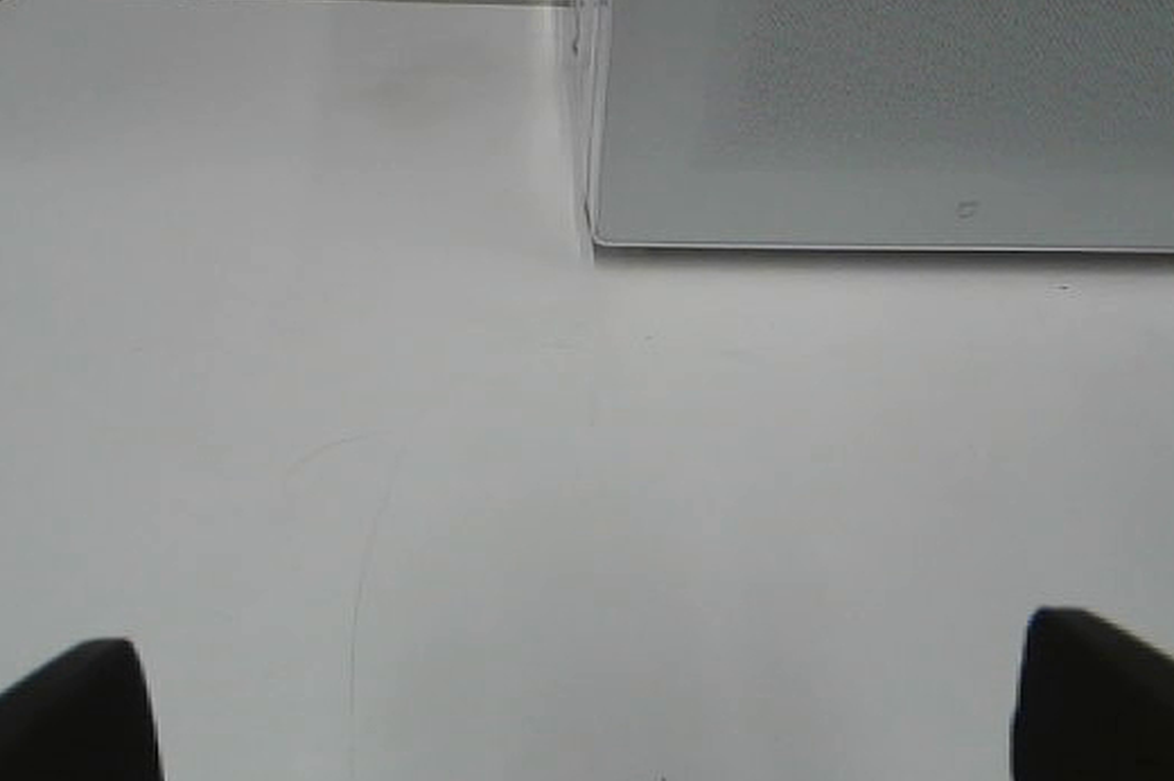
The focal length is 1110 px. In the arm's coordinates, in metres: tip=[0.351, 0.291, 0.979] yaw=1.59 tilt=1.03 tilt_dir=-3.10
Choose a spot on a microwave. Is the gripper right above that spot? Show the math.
Microwave: pixel (956, 118)
Going straight down, the gripper lands: below the picture
Gap right in the picture ≈ 0.160 m
Gap up in the picture ≈ 0.371 m
Picture right, in the arm's axes = (cos(yaw), sin(yaw)) = (cos(1.59), sin(1.59)) = (-0.019, 1.000)
Picture up, in the arm's axes = (-sin(yaw), cos(yaw)) = (-1.000, -0.019)
Move = gap right × picture right + gap up × picture up = 0.160 × (-0.019, 1.000) + 0.371 × (-1.000, -0.019) = (-0.374, 0.153) m
New position = tip + move = (0.351, 0.291) + (-0.374, 0.153) = (-0.023, 0.444) m
Length of the move = √((-0.374)² + 0.153²) = 0.404 m
Lined up (within 0.02 m)? 0.404 ≥ 0.02, so no
